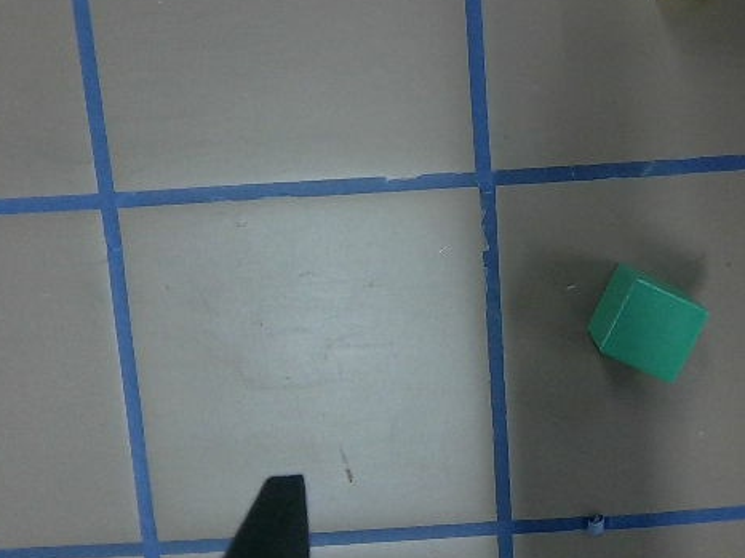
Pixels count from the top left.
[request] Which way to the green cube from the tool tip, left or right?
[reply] Right, I think.
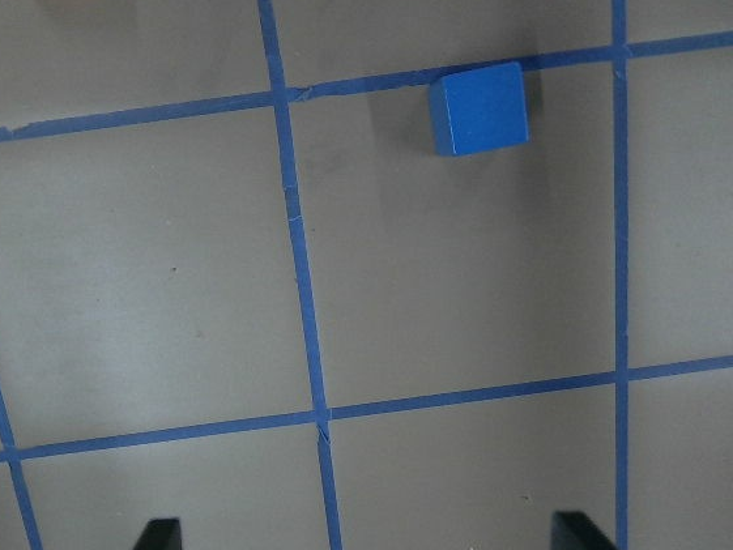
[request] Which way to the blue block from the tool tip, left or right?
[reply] Right, I think.
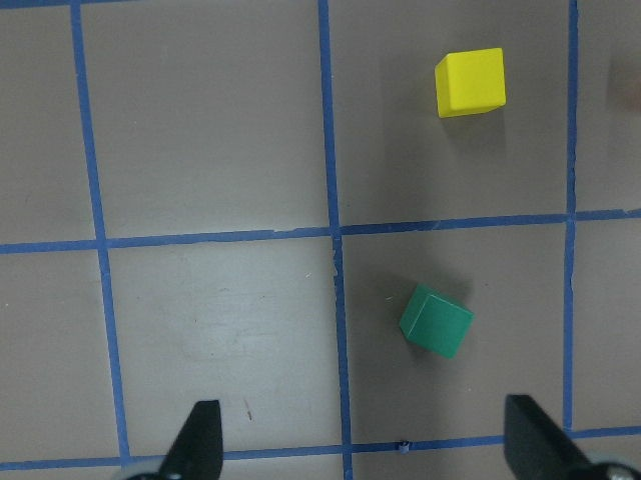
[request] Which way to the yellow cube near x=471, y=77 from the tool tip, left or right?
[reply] Right, I think.
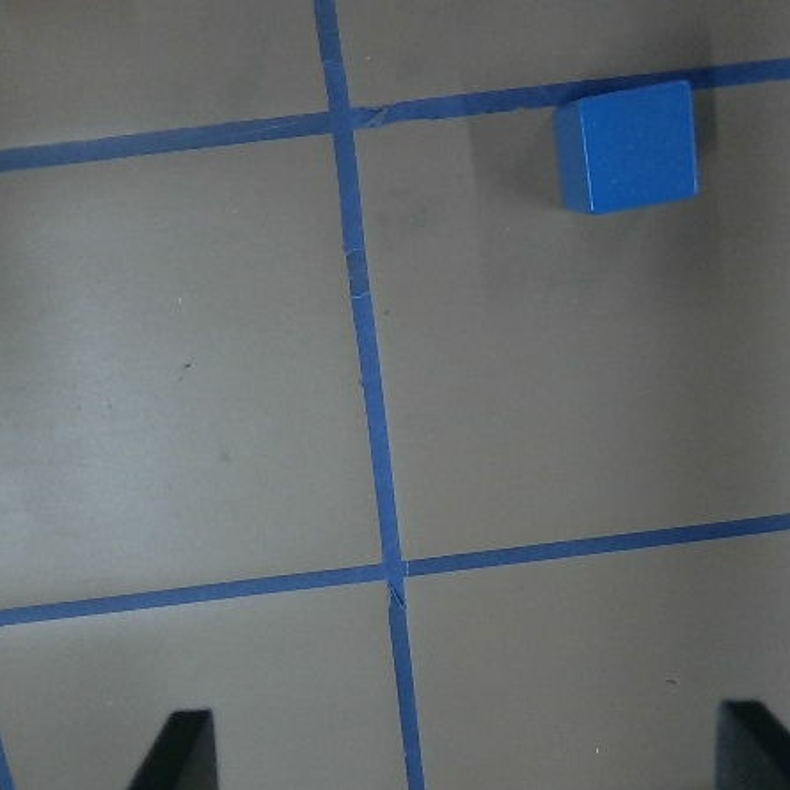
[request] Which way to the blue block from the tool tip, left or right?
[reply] Right, I think.
